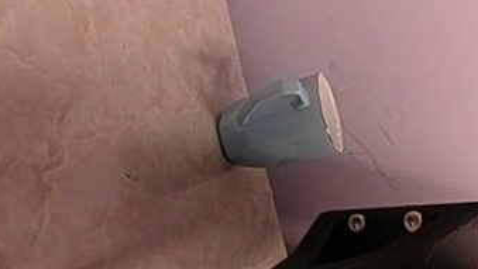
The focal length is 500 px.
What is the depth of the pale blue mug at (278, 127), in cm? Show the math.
True span ≈ 7.9 cm
Edges: (271, 83), (285, 162)
Span in the image = sqrt((285 - 271)^2 + (162 - 83)^2) = 80 px
Depth = focal length * true span / span in the image = 500 * 7.9 / 80 = 49.4 cm
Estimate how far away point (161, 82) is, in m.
0.398
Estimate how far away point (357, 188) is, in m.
0.686
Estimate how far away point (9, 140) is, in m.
0.224
